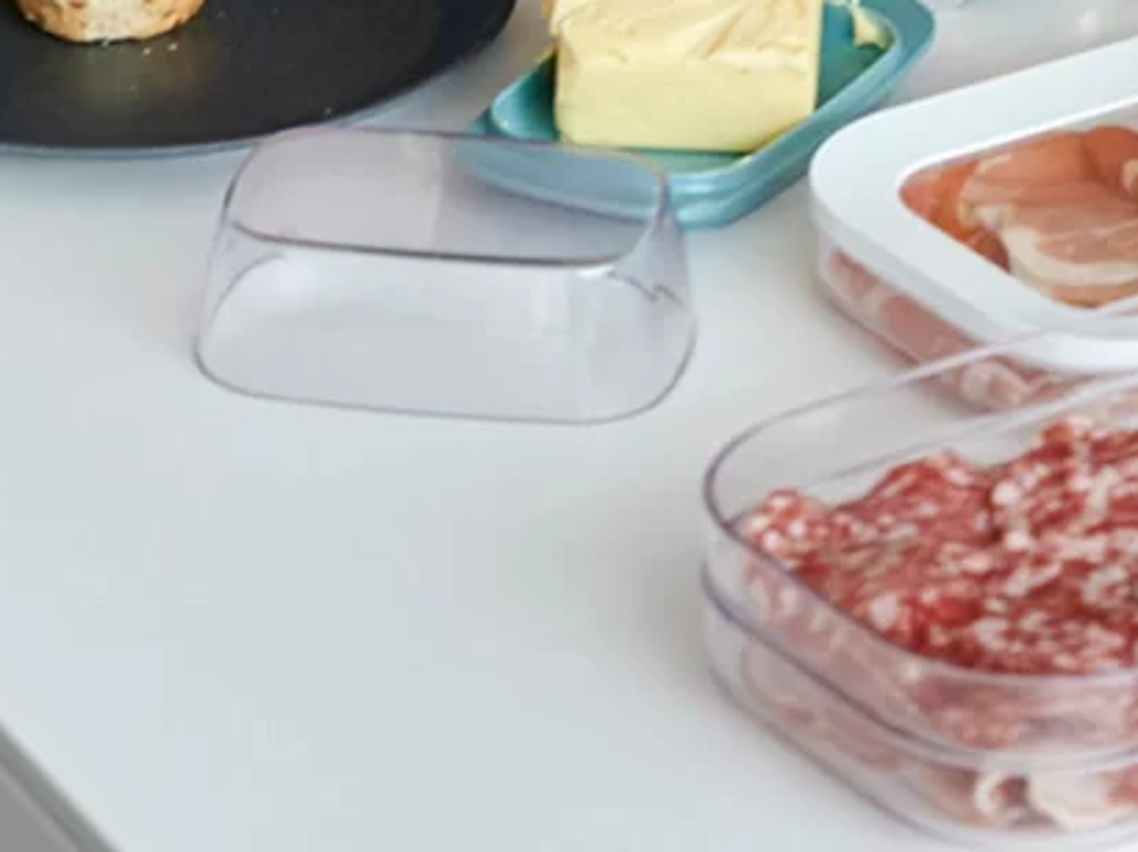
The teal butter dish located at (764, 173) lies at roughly 106.9 cm from the camera.
